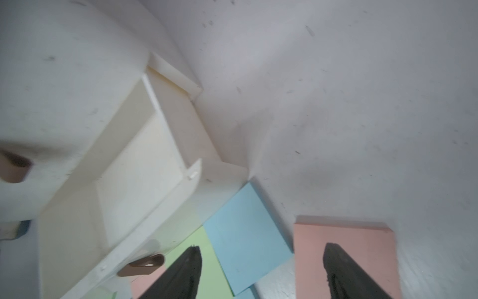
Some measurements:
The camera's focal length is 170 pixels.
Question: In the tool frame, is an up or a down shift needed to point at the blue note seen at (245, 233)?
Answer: down

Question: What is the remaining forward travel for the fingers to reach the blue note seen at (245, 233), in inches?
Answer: 2.0

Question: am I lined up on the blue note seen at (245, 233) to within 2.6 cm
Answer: No

